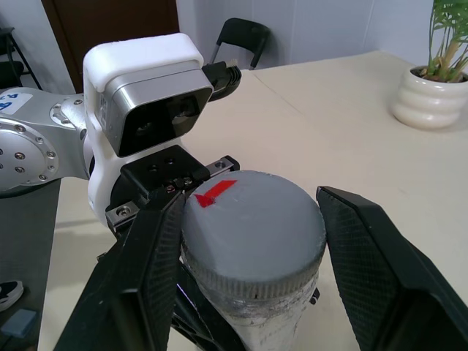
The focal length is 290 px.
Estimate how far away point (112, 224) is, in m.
0.129
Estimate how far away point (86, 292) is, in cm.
6.2
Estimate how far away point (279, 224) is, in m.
0.090
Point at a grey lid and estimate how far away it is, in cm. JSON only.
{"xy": [254, 244], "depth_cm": 8.4}
